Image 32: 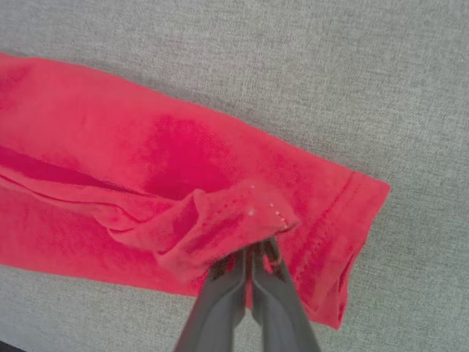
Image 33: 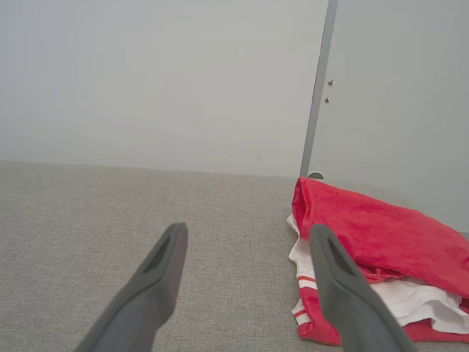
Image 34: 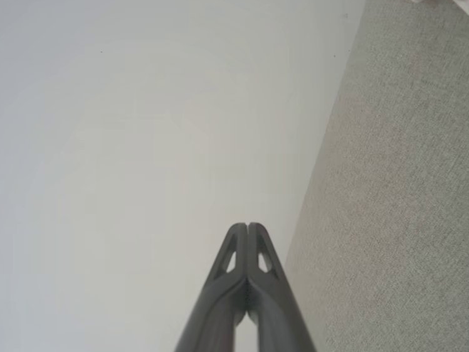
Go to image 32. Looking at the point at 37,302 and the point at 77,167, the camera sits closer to the point at 77,167.
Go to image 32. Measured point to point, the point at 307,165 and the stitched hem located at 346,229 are 33 millimeters apart.
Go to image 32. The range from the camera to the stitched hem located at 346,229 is 138 millimeters.
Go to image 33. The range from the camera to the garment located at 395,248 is 294 millimeters.
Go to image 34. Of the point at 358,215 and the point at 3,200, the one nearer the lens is the point at 358,215.
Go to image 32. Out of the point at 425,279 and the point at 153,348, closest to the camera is the point at 425,279.
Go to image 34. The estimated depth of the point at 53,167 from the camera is 608 millimeters.
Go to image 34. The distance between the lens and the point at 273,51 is 554 millimeters.
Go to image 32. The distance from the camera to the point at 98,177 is 149 millimeters.
